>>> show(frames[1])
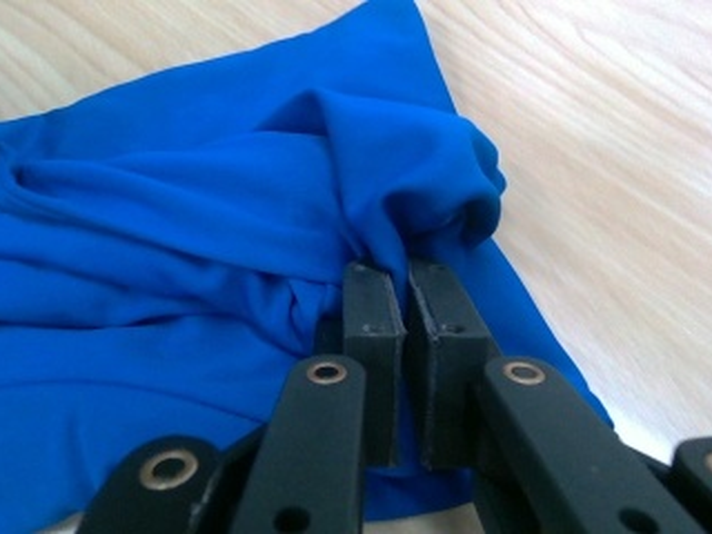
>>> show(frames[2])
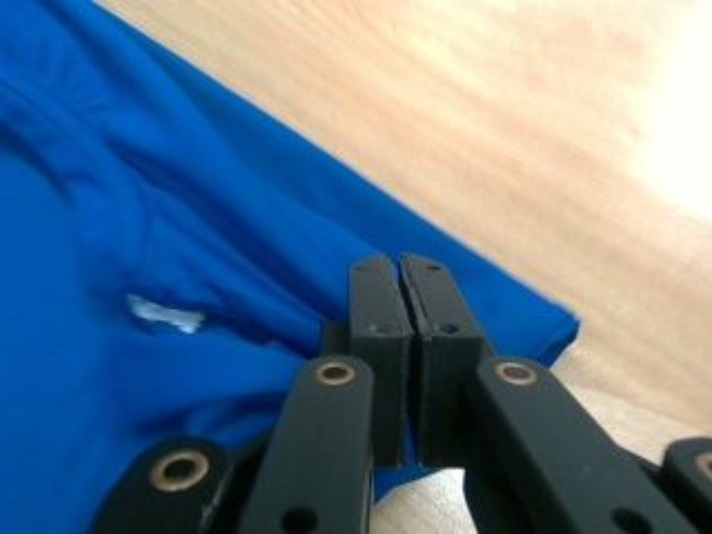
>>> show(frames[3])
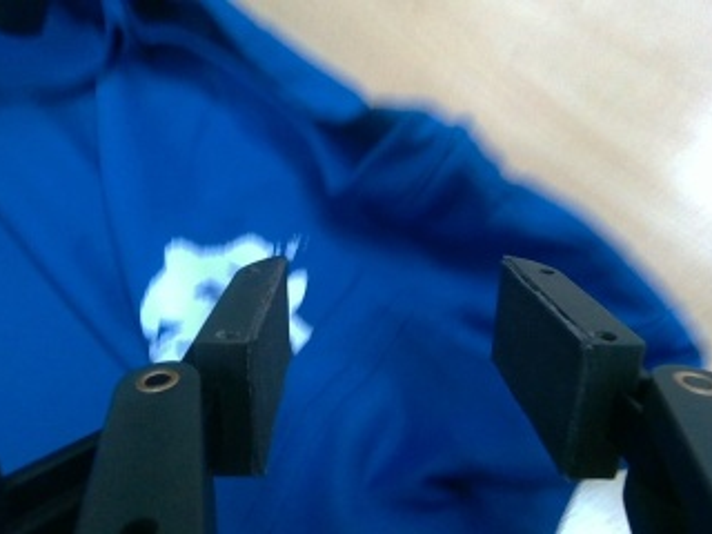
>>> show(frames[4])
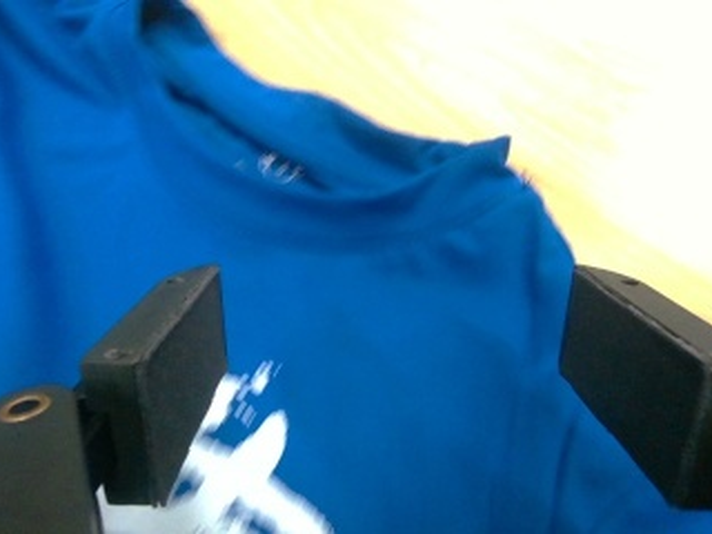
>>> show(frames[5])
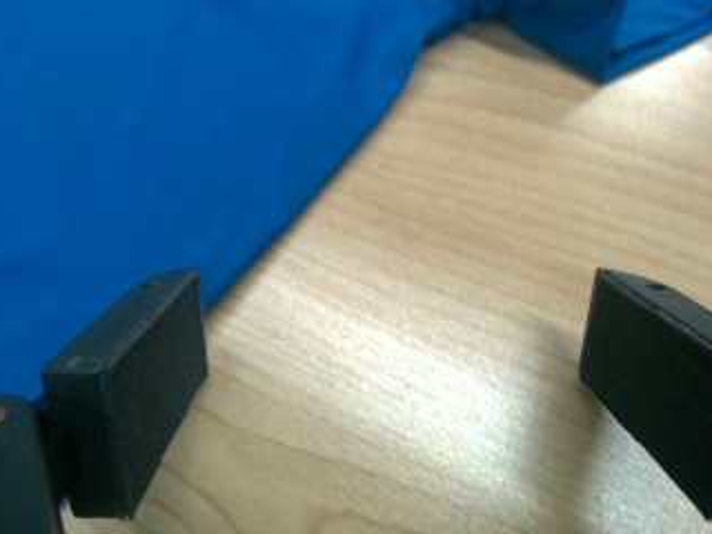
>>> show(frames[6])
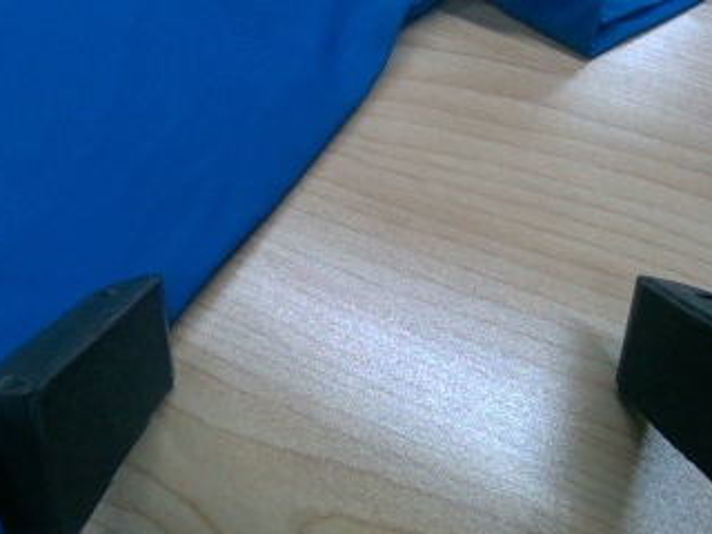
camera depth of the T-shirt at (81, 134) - 12.7 centimetres.
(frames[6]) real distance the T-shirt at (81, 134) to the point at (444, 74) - 10.1 centimetres.
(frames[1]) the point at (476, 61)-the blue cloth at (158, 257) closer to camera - The blue cloth at (158, 257).
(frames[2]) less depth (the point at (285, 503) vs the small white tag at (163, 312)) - The point at (285, 503).
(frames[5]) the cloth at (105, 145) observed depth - 13.3 centimetres.
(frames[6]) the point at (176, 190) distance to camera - 12.0 centimetres.
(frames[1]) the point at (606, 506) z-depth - 4.7 centimetres.
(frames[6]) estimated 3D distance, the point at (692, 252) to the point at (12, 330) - 14.8 centimetres.
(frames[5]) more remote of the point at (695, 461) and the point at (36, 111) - The point at (36, 111).
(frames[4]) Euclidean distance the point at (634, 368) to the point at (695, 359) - 1.3 centimetres.
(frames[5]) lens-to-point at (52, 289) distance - 11.4 centimetres.
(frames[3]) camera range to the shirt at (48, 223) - 16.7 centimetres.
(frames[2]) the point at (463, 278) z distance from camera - 15.6 centimetres.
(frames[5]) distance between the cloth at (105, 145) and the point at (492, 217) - 10.7 centimetres.
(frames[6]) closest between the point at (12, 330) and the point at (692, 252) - The point at (12, 330).
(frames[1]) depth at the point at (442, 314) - 8.0 centimetres.
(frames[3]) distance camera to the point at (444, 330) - 14.1 centimetres.
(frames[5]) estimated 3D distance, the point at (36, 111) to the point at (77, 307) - 7.1 centimetres.
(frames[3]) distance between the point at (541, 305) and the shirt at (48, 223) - 16.4 centimetres.
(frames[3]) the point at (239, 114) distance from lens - 19.2 centimetres.
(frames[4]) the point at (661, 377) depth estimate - 7.2 centimetres.
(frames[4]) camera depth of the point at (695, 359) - 6.6 centimetres.
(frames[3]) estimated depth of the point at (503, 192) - 15.0 centimetres.
